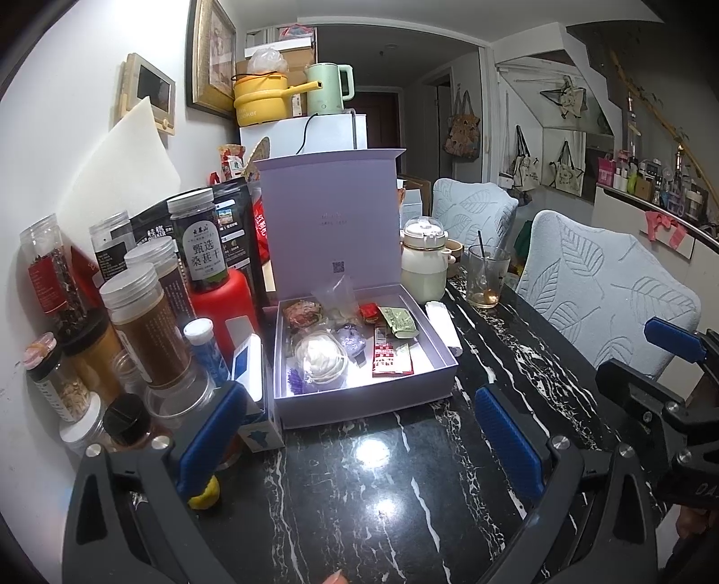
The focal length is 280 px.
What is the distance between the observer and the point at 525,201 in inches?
73.10

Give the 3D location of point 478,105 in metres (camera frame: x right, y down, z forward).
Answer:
(0.974, -1.606, 1.648)

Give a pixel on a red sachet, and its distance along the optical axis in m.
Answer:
(391, 359), 0.396 m

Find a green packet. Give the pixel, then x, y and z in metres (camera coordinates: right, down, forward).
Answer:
(399, 321), at (0.066, 0.029, 0.431)

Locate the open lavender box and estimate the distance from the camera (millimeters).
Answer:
(364,395), 303 millimeters

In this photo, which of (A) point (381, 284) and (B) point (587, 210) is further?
(B) point (587, 210)

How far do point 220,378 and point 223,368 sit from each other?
1.2cm

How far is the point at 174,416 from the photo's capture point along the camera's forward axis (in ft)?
0.67

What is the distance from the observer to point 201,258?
11.00 inches

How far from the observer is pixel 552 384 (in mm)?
330

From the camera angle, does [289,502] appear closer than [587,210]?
Yes

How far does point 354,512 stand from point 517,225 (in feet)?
7.80

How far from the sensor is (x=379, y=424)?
314mm

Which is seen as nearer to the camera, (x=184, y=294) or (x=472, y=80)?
(x=184, y=294)

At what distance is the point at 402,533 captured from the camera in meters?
0.19

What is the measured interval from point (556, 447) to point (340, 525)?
239mm

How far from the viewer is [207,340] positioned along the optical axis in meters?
0.25

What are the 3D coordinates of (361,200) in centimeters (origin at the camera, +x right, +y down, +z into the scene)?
(0.5, -16.9, 43.0)

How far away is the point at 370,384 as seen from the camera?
29.7 cm

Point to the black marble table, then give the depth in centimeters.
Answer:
(359, 516), 21.3 centimeters

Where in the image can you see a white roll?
(443,324)

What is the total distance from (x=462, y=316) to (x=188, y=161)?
81.1 centimetres

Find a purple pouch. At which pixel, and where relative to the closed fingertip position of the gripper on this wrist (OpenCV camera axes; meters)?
(349, 337), offset (-0.012, 0.016, 0.276)
